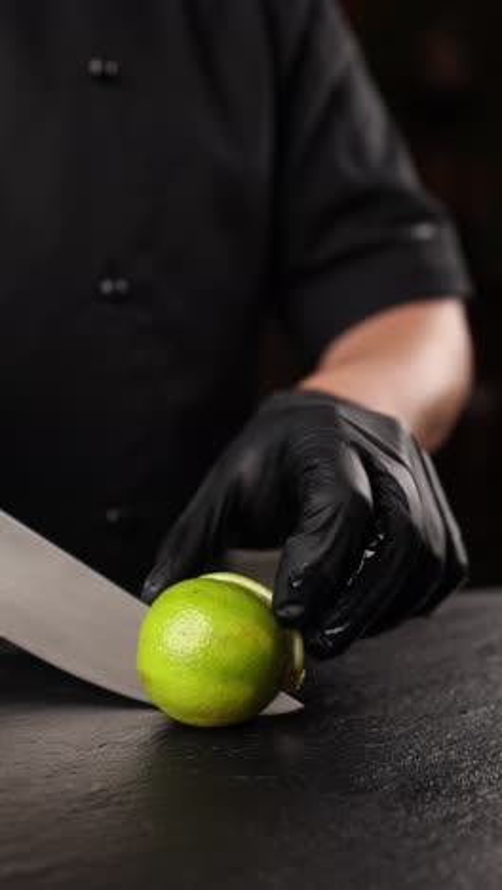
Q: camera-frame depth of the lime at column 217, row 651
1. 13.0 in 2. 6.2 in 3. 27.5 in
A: 3.
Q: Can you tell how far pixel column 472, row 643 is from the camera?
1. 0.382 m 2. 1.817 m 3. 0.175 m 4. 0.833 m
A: 4.
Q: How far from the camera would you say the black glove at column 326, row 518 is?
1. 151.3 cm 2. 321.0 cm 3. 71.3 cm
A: 3.
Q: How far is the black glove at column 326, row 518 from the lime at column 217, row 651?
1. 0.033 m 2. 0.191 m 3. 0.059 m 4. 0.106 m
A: 3.
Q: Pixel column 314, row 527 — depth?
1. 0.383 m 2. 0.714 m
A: 2.
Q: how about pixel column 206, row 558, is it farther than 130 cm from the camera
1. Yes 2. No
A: 2.
